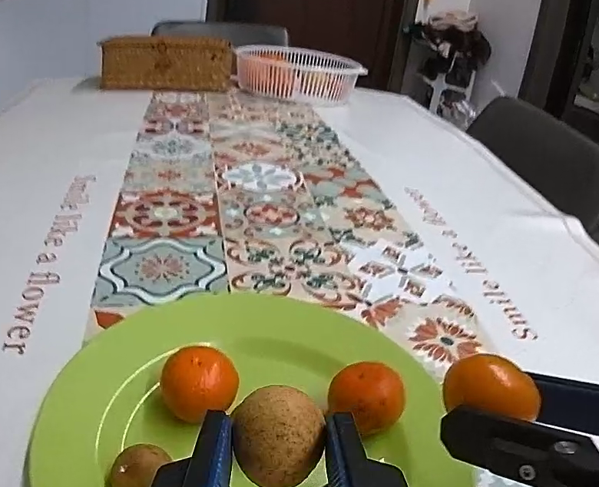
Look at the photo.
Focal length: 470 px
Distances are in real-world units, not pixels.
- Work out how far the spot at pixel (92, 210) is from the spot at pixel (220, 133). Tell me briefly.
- Looks like 27.7 cm.
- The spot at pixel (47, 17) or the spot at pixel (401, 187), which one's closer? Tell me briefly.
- The spot at pixel (401, 187) is closer.
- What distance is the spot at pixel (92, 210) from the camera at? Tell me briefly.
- Approximately 41.0 cm.
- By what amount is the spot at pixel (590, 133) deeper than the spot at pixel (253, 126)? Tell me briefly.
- I'd say 114.2 cm.
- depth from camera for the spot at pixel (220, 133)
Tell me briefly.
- 64.5 cm or so.
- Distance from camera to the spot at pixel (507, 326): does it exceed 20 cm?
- Yep
